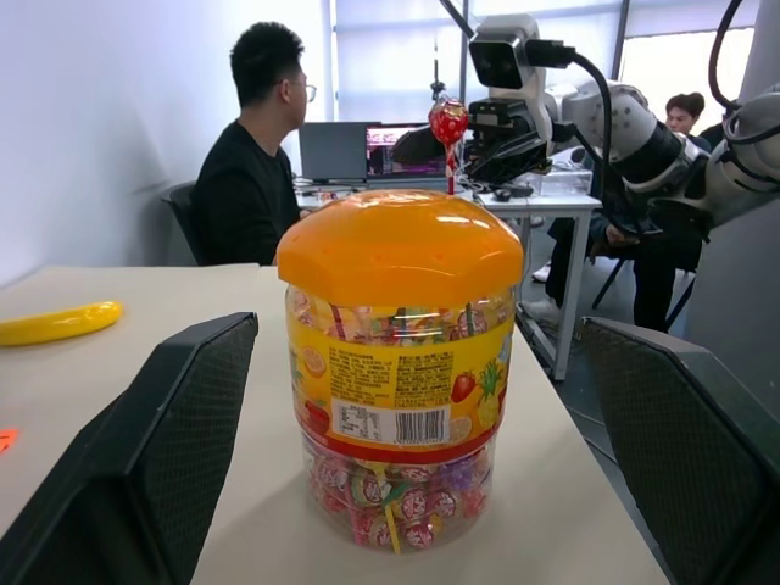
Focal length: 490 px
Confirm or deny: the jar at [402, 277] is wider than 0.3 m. no
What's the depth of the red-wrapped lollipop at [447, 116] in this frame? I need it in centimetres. 33.0 cm
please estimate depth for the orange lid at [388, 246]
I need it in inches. 8.8 in
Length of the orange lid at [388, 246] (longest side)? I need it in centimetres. 12.4 cm
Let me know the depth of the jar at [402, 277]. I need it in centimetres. 22.1 cm
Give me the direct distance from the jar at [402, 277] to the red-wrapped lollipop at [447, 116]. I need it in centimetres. 16.1 cm
